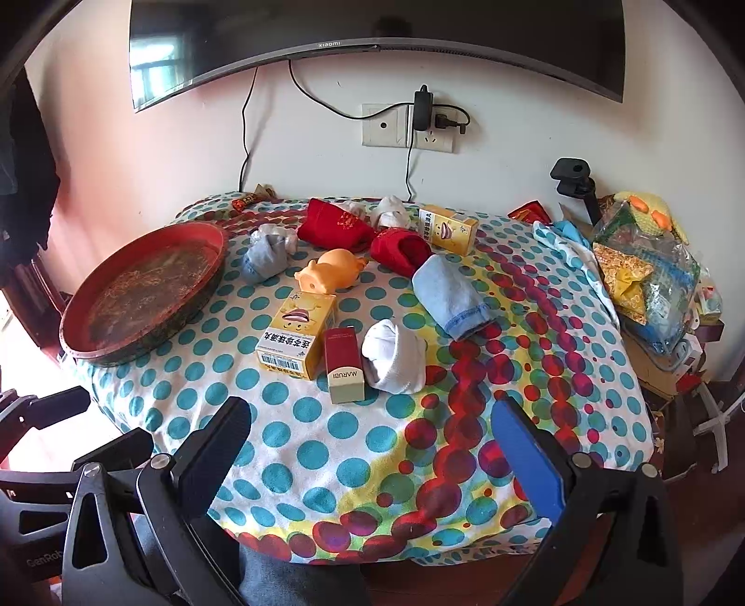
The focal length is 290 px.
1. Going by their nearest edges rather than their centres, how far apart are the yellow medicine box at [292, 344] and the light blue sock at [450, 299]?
About 9 cm
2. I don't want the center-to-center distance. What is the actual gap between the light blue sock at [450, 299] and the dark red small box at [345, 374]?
About 9 cm
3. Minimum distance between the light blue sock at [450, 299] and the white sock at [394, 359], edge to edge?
About 4 cm
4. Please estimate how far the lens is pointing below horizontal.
About 41°
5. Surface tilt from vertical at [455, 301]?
About 70°
